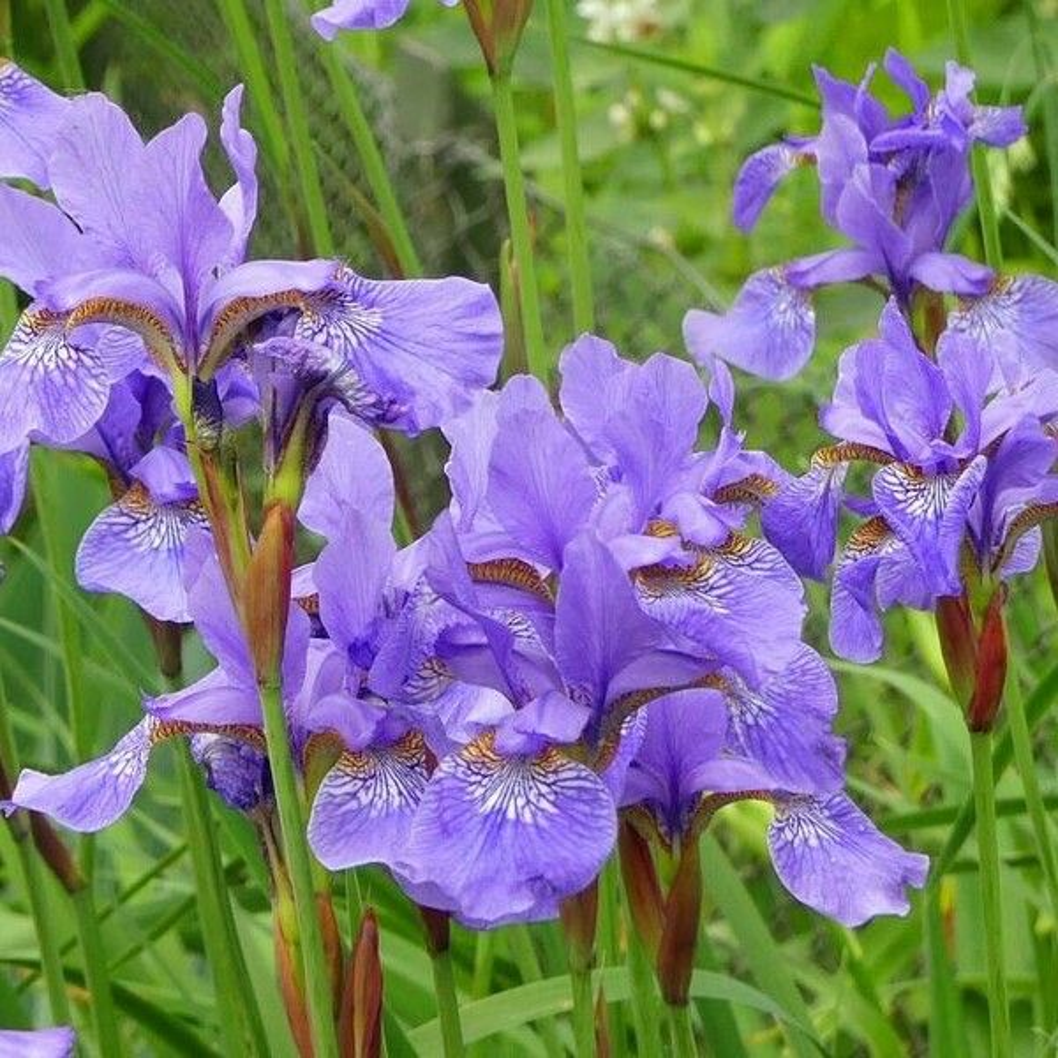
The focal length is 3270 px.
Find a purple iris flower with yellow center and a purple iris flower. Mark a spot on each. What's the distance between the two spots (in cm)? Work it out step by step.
Purple iris flower with yellow center: at (632, 496), depth ≈ 69.5 cm
Purple iris flower: at (535, 732), depth ≈ 65.2 cm
Offset across the image ≈ 5.2 cm
Depth offset = 69.5 − 65.2 = 4.3 cm
Total distance = √(offset across the image² + depth offset²) = √(5.2² + 4.3²) = 6.7 cm
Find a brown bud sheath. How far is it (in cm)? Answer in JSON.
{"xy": [270, 591], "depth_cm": 63.8}
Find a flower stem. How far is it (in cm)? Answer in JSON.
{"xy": [521, 219], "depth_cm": 79.0}
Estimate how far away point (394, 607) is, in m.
0.68
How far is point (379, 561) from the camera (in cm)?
67.7
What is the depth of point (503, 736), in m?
0.65
